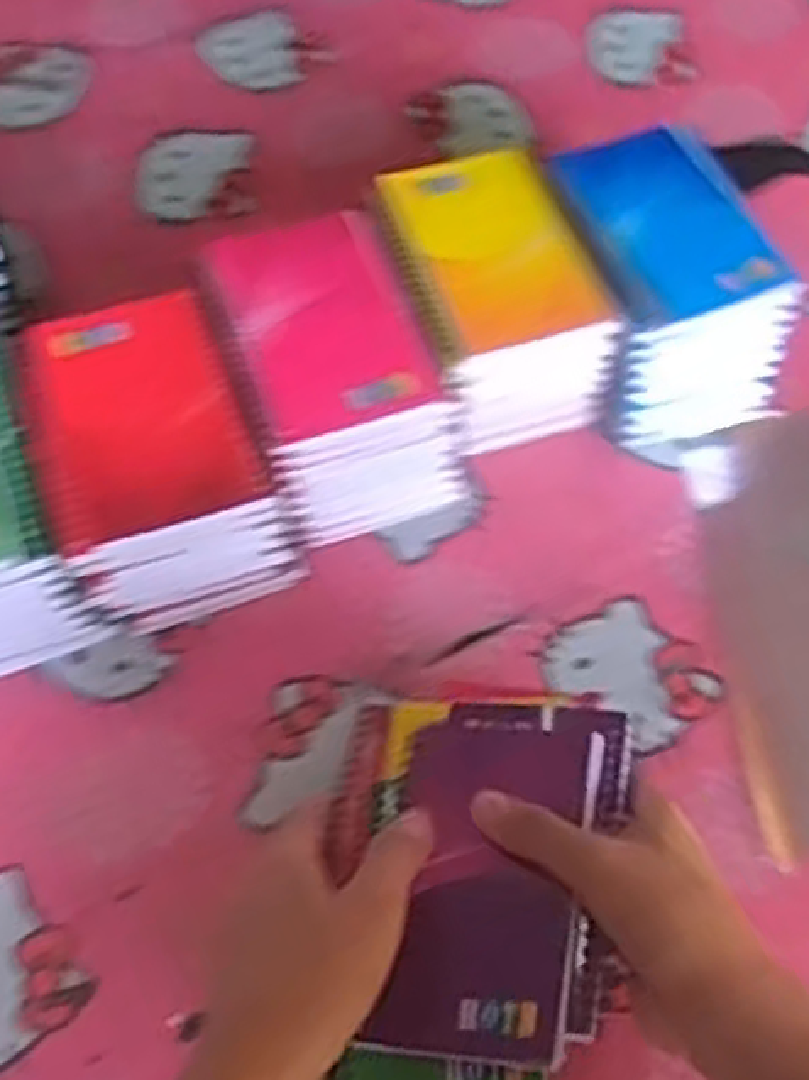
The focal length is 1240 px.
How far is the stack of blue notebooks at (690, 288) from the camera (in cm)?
67.5
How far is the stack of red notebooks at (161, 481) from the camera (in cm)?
60.8
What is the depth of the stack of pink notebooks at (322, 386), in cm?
63.8
